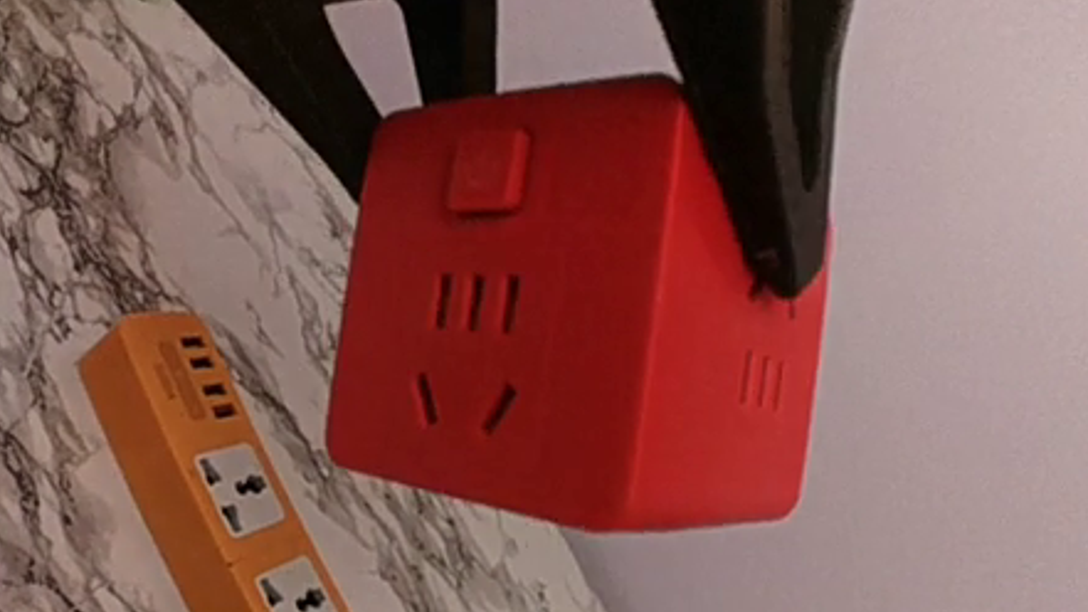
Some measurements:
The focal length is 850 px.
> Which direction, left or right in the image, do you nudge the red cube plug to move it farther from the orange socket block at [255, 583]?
right
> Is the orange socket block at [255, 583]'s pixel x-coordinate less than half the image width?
yes
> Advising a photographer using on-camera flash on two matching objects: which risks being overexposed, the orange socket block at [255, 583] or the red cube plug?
the red cube plug
